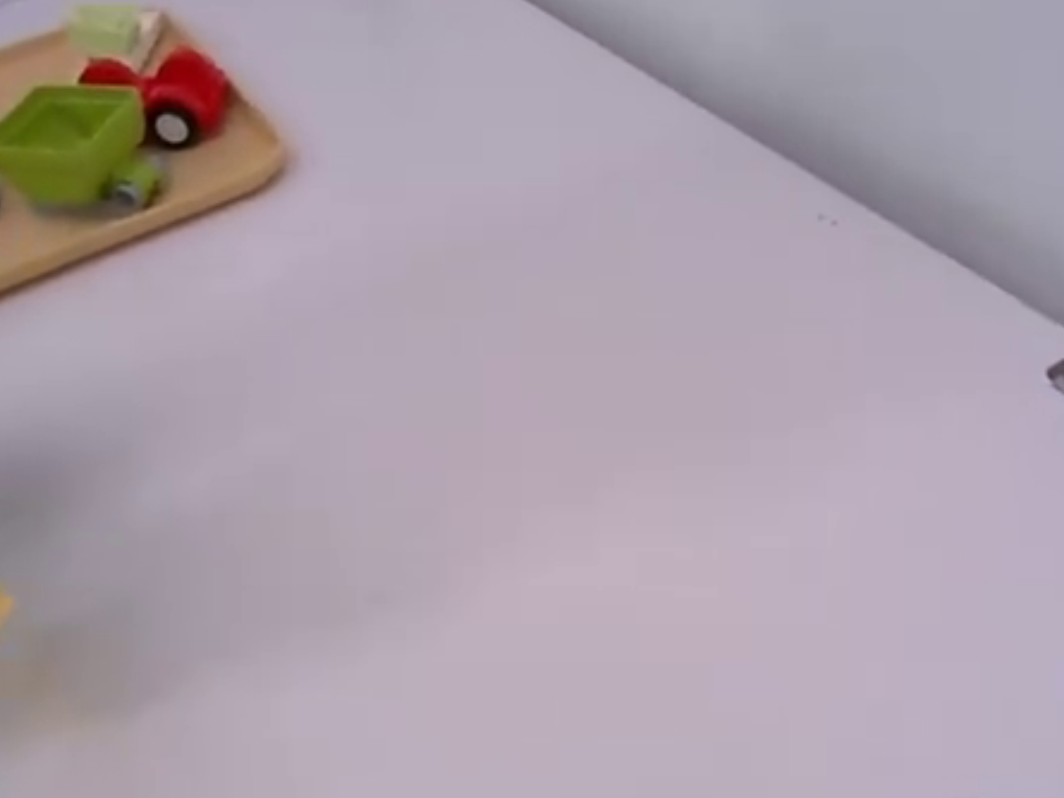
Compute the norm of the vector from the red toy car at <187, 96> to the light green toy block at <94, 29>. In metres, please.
Around 0.13 m, point to point.
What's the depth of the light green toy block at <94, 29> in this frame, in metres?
Roughly 0.59 m.
